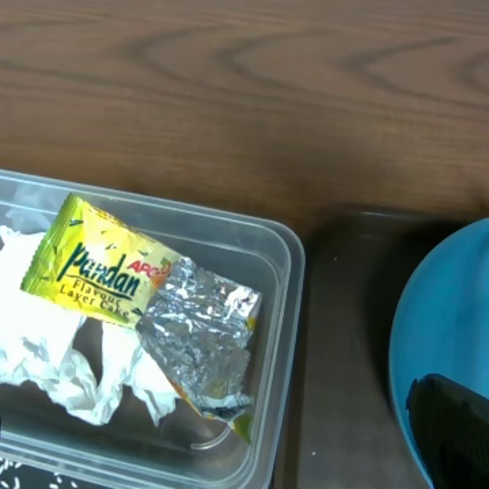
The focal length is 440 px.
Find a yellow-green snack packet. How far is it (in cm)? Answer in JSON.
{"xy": [98, 270], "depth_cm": 24.1}
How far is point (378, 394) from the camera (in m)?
0.275
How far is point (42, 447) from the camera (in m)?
0.279
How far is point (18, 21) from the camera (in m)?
0.431
